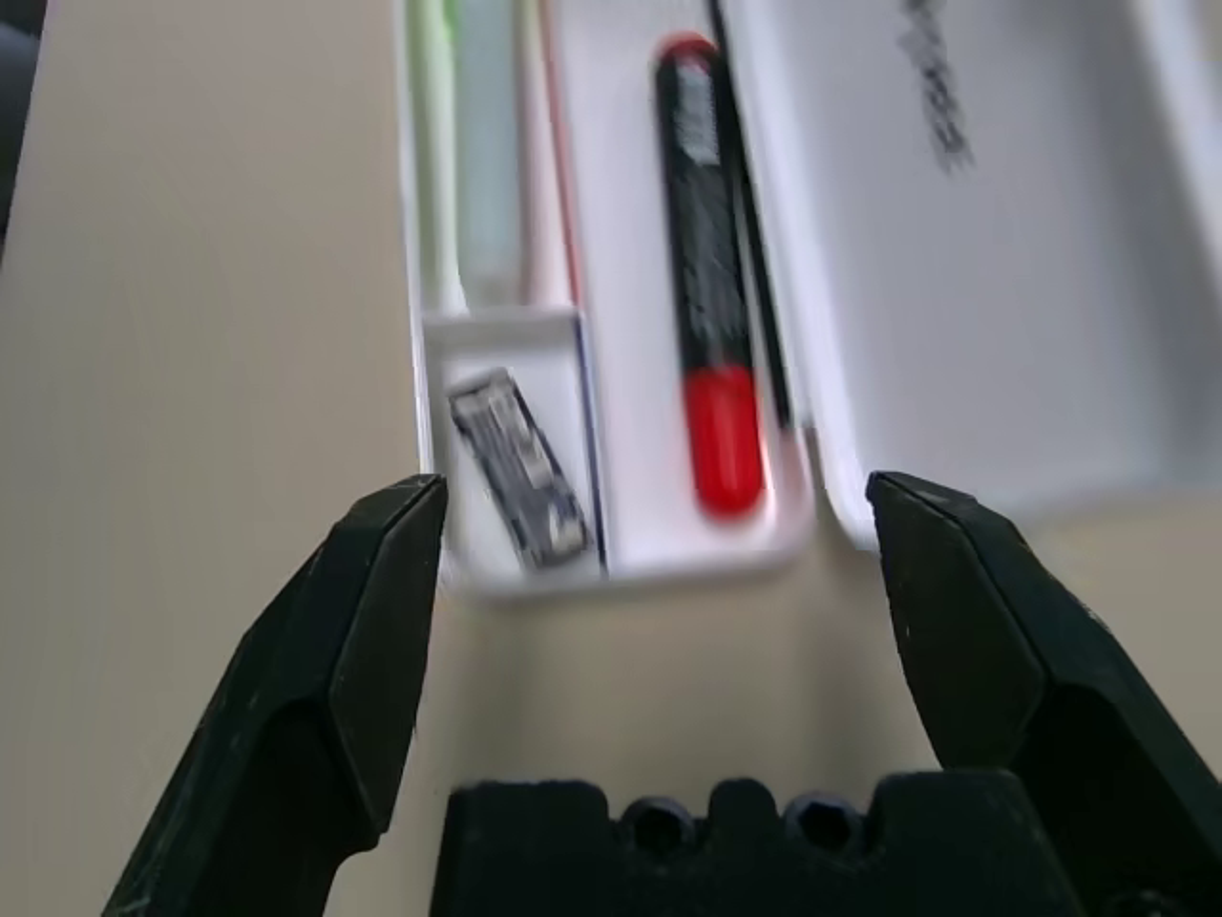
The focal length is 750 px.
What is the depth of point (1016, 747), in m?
0.079
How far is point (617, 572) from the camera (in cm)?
16.0
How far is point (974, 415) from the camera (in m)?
0.179
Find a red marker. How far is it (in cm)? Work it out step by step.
Position in the image: (711, 306)
Opposite edges: (675, 279), (741, 273)
Span in pixels = sqrt((741 - 675)^2 + (279 - 273)^2) = 66 px
Real span ≈ 1.5 cm
Depth = focal length * real span / span in pixels = 750 * 1.5 / 66 = 17.0 cm
